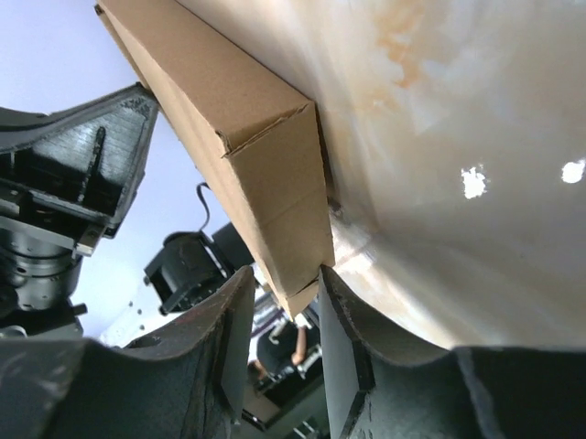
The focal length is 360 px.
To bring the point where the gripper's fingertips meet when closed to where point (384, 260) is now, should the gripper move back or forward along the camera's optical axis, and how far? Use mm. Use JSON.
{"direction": "back", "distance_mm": 21}

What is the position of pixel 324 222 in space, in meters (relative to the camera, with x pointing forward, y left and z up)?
(0.125, -0.011, 0.000)

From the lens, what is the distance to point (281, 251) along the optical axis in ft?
0.401

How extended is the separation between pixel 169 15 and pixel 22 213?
14.7cm

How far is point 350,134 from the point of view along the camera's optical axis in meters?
0.084

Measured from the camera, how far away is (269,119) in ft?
0.267

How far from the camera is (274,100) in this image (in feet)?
0.283

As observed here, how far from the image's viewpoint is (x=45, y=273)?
0.255 meters

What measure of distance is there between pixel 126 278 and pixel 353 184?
2.555ft

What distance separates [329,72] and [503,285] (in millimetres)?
54

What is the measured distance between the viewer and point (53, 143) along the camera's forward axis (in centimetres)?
19.9

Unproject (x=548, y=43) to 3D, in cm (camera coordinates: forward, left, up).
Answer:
(3.3, -2.4, 1.7)

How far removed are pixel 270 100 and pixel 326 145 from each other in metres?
0.023

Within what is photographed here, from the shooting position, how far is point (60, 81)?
547 mm

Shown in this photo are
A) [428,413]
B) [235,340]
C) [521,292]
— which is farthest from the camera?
[235,340]

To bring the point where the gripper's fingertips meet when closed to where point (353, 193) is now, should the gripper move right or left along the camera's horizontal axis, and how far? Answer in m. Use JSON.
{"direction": "right", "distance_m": 0.022}

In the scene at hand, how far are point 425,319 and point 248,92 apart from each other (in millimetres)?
100

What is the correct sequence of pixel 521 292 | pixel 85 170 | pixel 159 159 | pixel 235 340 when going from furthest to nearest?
pixel 159 159 > pixel 85 170 > pixel 235 340 > pixel 521 292

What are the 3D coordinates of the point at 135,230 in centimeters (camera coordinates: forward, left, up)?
(72.9, 32.0, -1.5)

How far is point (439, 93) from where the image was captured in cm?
5.0

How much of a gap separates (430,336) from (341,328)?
0.072 m

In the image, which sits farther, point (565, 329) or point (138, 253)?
point (138, 253)

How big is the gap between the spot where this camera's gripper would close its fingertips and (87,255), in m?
0.140

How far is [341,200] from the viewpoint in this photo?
12.6 cm

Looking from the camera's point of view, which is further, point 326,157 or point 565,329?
point 326,157

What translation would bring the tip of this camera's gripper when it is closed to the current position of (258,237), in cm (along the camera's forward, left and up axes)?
(-3.7, 0.7, 1.6)

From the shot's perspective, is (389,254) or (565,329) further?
(389,254)
